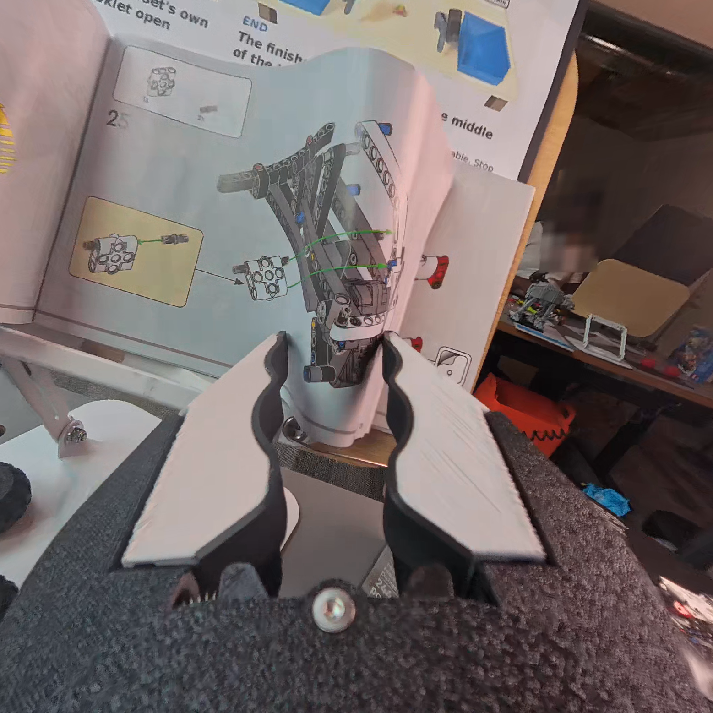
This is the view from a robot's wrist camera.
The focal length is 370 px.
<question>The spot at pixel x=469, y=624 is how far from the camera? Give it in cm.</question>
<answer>5.0 centimeters</answer>
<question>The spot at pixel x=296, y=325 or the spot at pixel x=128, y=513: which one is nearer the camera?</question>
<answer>the spot at pixel x=128, y=513</answer>
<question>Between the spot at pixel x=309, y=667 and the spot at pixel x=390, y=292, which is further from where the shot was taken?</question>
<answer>the spot at pixel x=390, y=292</answer>
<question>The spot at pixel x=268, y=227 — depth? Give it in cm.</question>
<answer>16.2 centimeters</answer>
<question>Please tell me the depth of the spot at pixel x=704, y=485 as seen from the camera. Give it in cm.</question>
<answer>234.7 centimeters</answer>
